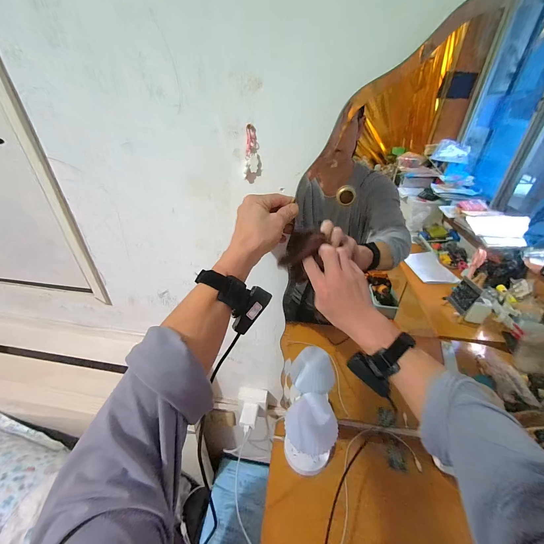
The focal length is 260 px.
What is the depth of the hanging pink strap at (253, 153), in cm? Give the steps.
Opposite edges: (252, 124), (249, 183)
Real size ≈ 9.4 cm
Size in the image = √((252 - 249)² + (183 - 124)²) = 59 px
Distance = focal length · real size / size in the image = 260 · 9.4 / 59 = 41.4 cm
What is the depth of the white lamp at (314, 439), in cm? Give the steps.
Opposite edges: (312, 393), (310, 475)
Real size ≈ 21.7 cm
Size in the image = √((312 - 310)² + (475 - 393)²) = 82 px
Distance = focal length · real size / size in the image = 260 · 21.7 / 82 = 68.8 cm
